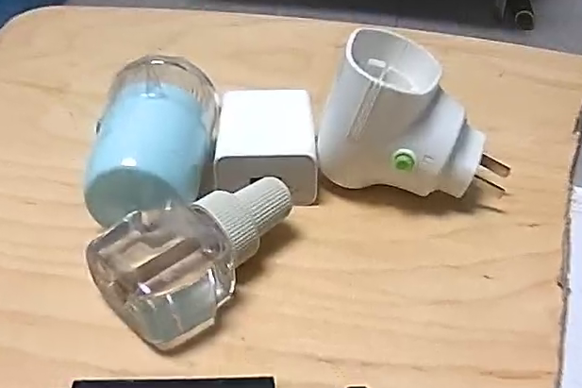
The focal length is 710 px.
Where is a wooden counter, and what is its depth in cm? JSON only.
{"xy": [12, 180], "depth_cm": 31.5}
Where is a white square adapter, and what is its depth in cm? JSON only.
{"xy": [264, 147], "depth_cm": 27.3}
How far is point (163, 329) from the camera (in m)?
0.230
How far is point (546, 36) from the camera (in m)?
1.143
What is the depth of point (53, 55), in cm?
40.6
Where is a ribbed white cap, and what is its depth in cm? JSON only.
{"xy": [251, 217], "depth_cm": 24.9}
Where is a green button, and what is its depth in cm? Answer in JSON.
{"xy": [405, 160], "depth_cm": 25.6}
